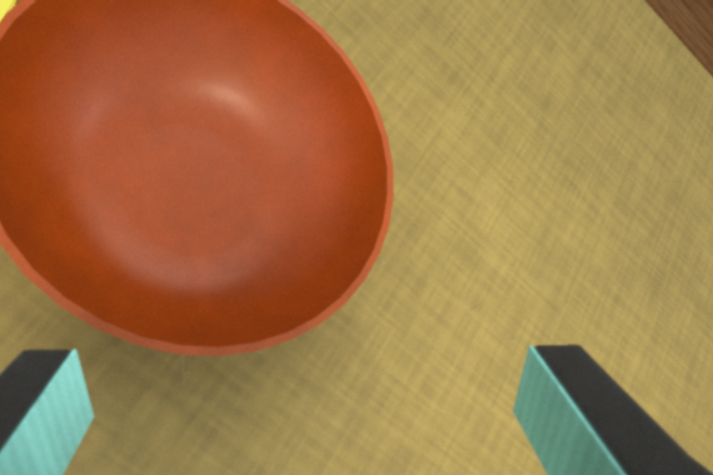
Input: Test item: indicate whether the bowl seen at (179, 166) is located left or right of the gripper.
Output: I'm going with left.
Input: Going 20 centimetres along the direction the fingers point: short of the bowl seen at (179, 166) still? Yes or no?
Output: No
